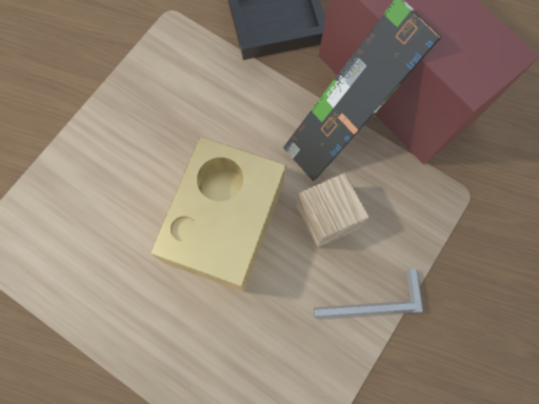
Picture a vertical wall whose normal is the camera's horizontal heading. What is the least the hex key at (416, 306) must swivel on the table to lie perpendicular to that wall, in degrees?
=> Roughly 84°
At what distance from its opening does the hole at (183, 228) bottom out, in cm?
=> Roughly 0.6 centimeters
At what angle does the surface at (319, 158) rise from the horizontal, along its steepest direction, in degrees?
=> Roughly 52°
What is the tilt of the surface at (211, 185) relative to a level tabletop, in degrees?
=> Roughly 0°
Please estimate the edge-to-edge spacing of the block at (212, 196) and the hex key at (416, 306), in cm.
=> Roughly 5.6 centimeters
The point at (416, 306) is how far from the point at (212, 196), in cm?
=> Roughly 18.4 centimeters
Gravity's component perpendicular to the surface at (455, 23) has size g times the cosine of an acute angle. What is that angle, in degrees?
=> Roughly 0°
